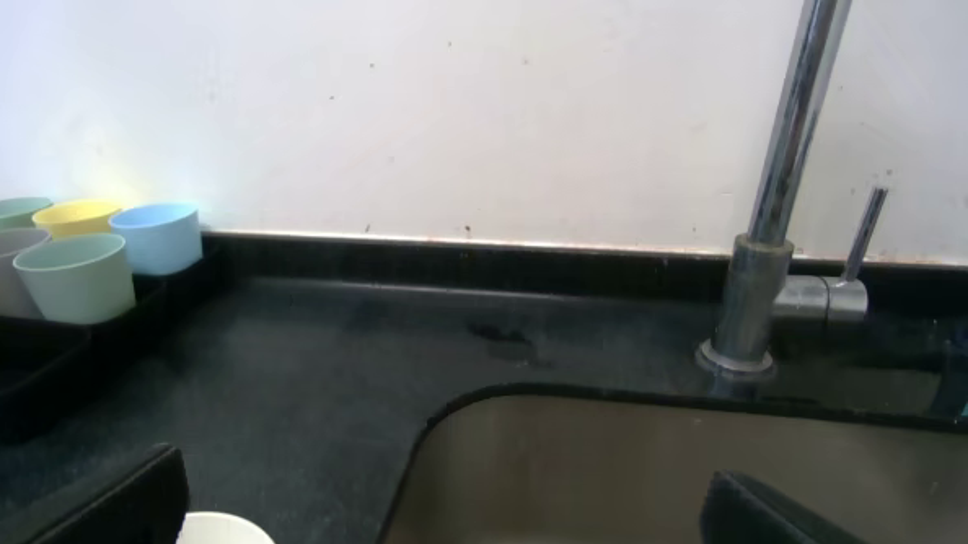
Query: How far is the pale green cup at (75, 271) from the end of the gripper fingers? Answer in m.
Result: 0.410 meters
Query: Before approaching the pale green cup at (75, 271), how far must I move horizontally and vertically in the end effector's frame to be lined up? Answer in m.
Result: left: 0.281 meters and down: 0.093 meters
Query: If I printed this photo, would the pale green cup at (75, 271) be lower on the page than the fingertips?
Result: no
